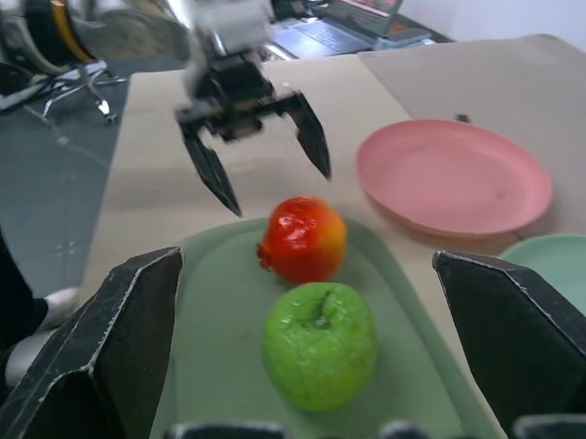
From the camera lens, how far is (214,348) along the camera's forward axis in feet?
0.910

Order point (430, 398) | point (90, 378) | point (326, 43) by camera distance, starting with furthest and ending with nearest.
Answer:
point (326, 43) → point (430, 398) → point (90, 378)

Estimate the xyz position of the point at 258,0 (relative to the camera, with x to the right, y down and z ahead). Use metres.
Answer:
(-0.021, -0.137, 0.241)

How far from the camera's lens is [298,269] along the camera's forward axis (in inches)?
11.69

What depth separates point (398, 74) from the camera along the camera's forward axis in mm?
631

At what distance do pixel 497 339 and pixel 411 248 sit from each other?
0.283 m

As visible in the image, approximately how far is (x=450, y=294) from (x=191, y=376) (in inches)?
8.52

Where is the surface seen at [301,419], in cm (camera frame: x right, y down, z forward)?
(0.5, 12.6, 24.4)

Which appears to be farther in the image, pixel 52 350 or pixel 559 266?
pixel 559 266

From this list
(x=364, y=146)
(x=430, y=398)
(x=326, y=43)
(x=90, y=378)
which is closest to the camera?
(x=90, y=378)

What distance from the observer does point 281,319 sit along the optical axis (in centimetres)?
23.0

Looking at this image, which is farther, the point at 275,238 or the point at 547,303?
the point at 275,238

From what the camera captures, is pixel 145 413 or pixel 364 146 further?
pixel 364 146

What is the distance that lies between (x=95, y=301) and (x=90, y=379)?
0.016 meters

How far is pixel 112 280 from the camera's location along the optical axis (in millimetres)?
72

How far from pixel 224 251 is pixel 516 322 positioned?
291 millimetres

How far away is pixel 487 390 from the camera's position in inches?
3.22

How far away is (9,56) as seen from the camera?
1.031 ft

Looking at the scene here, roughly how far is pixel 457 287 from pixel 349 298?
0.484ft

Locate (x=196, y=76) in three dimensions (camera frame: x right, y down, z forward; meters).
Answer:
(-0.068, -0.102, 0.276)

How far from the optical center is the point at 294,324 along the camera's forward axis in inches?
8.98

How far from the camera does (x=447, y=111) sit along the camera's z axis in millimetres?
541

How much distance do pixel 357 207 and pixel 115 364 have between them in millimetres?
344
